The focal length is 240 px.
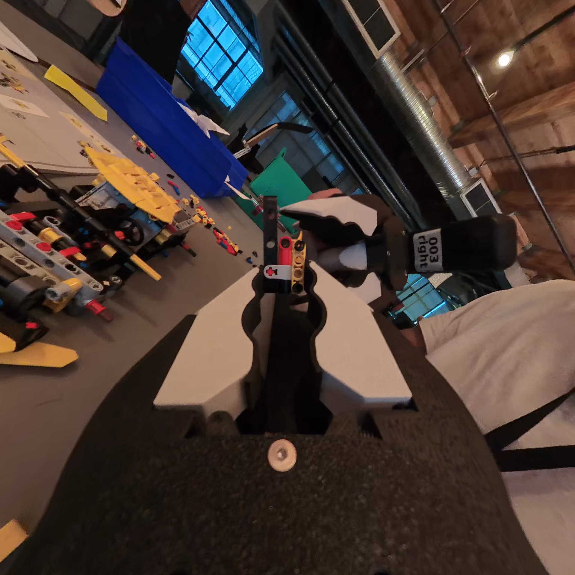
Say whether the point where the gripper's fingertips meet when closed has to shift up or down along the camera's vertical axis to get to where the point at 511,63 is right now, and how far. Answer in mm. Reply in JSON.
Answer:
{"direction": "up", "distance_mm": 2342}

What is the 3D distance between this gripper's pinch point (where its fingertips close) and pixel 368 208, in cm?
10.3

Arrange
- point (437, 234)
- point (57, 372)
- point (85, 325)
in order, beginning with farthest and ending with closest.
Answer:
point (437, 234) > point (85, 325) > point (57, 372)

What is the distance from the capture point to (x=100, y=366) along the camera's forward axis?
0.143 meters

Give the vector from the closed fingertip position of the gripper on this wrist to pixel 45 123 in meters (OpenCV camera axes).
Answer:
(-0.260, -0.162, 0.106)

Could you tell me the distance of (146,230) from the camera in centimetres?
21.7

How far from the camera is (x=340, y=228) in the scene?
197mm

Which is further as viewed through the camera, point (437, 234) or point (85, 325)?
point (437, 234)

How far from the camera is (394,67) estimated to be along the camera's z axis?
2.865 m

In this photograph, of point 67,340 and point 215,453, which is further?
point 67,340

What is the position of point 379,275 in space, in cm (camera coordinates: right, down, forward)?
(8.5, -1.1, 22.3)

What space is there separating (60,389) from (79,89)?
52.3 cm

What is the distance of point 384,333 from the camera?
0.279 feet

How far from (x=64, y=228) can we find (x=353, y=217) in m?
0.199

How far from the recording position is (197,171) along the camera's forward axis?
505 millimetres

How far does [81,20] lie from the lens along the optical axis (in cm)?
311.0

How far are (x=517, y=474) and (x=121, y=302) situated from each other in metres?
0.351

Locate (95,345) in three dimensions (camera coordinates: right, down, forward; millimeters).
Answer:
(-119, 36, 149)

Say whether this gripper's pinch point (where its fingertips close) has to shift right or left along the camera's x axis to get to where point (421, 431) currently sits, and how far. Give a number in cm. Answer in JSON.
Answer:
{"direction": "right", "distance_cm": 3.2}

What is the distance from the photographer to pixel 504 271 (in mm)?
3911

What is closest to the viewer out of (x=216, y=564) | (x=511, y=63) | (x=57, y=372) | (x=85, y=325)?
(x=216, y=564)

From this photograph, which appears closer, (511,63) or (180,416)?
(180,416)

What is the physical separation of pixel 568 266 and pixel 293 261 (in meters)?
5.310

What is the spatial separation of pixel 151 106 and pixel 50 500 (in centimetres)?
59.0

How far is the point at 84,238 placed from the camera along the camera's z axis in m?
0.154

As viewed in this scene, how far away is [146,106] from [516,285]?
208.23 inches

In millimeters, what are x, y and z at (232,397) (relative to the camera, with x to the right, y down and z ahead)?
(-15, 30, 67)
